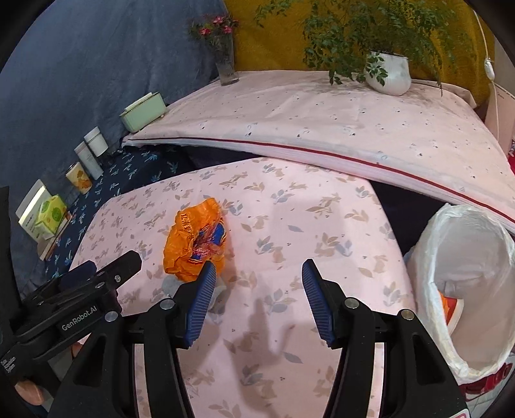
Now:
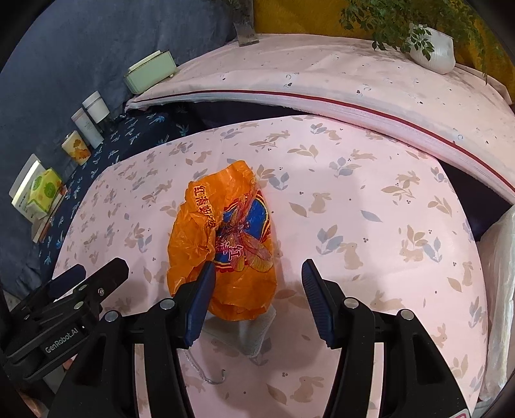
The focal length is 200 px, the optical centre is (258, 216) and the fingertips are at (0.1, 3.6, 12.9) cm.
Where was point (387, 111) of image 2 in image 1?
[319, 148]
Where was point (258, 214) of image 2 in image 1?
[220, 232]
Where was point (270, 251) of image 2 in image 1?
[223, 250]
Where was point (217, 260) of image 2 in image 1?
[193, 258]
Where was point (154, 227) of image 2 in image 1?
[153, 243]
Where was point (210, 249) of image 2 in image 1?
[189, 250]
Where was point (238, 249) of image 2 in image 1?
[206, 252]
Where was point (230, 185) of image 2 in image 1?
[204, 214]
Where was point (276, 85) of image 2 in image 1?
[240, 135]
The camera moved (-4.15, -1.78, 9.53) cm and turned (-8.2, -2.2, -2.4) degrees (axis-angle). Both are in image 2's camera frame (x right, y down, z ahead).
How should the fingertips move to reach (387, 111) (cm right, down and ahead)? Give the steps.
In image 1: (319, 148)
Lens distortion: too large to triangulate
Depth: about 18.0 cm
Right of the camera: about 15.6 cm
Down from the camera: about -12.8 cm
From the fingertips = (right, down, depth) - fingertips = (15.6, -12.8, 18.0) - (0.1, 3.6, 12.9) = (15.5, -16.4, 5.1) cm
Between the fingers? no
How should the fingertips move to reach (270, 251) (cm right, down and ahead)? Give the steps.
In image 1: (223, 250)
Lens distortion: small
Corrected for the turn = (223, 250) rotated by (8.2, 2.2, 2.4) degrees = (231, 220)
Shift in x = 231 - 270 = -39 px
Pixels from centre = 231 - 258 = -27 px
Depth = (focal length * move right - pixels from centre * move ahead) / shift = (200 * (-4.15) - (-27) * 9.53) / (-39) = (-830 - (-257.31)) / (-39) = -572.69 / (-39) = 14.7 cm
Right of the camera = (x - centre x) * depth / focal length = (270 - 258) * 14.7 / 200 = 0.9 cm
Down from the camera = (y - centre y) * depth / focal length = (251 - 216) * 14.7 / 200 = 2.6 cm
From the fingertips = (right, down, depth) - fingertips = (0.9, 2.6, 14.7) - (0.1, 3.6, 12.9) = (0.8, -1.0, 1.8) cm
Between the fingers? no
